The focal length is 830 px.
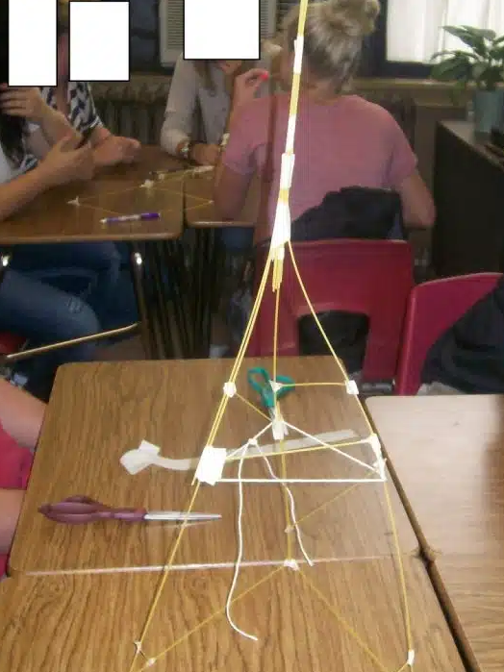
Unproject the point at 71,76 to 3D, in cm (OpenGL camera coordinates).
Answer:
(-57, 82, -270)

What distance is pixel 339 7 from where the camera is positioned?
2213 mm

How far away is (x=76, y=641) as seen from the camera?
2.51 ft

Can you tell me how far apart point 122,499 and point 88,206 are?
1646 millimetres

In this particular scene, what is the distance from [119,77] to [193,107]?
428 millimetres

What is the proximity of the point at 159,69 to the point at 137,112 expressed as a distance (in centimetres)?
25

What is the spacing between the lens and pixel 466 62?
11.8 ft

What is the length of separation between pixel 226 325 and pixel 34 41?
1.38 m

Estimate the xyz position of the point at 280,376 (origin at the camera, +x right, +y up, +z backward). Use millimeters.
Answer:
(44, -62, -1272)

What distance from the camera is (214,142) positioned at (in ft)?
11.3

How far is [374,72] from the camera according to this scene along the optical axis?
13.6 ft

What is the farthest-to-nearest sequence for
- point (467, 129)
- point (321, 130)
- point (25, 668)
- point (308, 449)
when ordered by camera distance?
point (467, 129) > point (321, 130) > point (308, 449) > point (25, 668)

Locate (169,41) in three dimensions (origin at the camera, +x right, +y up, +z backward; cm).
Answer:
(-39, 140, -406)

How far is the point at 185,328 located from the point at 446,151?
5.28 feet

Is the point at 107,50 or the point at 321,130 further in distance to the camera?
the point at 107,50

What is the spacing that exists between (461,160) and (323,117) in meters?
1.53

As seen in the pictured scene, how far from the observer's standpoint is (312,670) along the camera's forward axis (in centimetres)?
72

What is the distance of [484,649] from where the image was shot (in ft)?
2.40

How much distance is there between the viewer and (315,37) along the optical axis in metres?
2.17

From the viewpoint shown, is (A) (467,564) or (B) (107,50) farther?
(B) (107,50)

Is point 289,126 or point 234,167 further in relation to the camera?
point 234,167

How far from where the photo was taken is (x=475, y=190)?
333cm

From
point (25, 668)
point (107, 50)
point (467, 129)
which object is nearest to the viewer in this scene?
point (25, 668)
